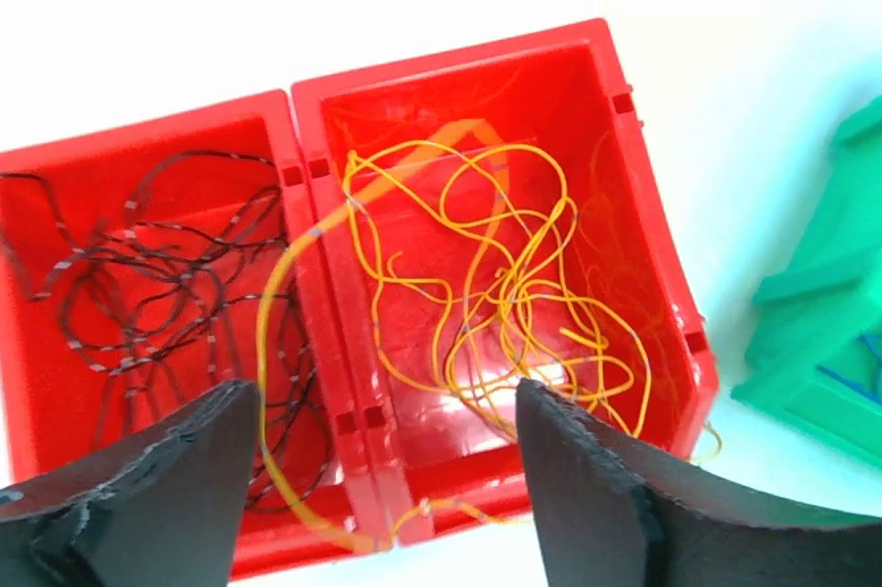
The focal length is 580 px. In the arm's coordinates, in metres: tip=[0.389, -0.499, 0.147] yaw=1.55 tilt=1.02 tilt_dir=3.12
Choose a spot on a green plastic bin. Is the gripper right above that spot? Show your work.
Green plastic bin: pixel (852, 287)
Spot straight below the gripper: (387, 397)
Gap right in the image ≈ 0.166 m
Gap up in the image ≈ 0.040 m
Image right, in the arm's axes = (cos(yaw), sin(yaw)) = (cos(1.55), sin(1.55)) = (0.021, 1.000)
Image up, in the arm's axes = (-sin(yaw), cos(yaw)) = (-1.000, 0.021)
Move = gap right × image right + gap up × image up = 0.166 × (0.021, 1.000) + 0.040 × (-1.000, 0.021) = (-0.037, 0.167) m
Goal = tip + move = (0.389, -0.499) + (-0.037, 0.167) = (0.352, -0.332) m
Distance to move = √((-0.037)² + 0.167²) = 0.171 m
Lined up (within 0.02 m)? 0.171 ≥ 0.02, so no
